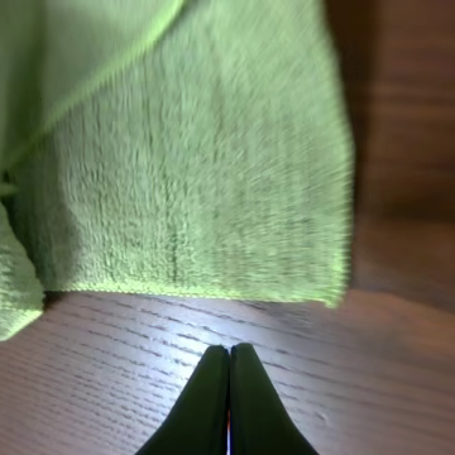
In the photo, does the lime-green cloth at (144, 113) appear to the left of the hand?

Yes

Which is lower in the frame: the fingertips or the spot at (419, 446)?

The spot at (419, 446)

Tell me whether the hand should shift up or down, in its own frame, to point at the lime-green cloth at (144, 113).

Up

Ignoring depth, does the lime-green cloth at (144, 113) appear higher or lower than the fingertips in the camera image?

Higher

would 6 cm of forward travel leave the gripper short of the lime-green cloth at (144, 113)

Yes

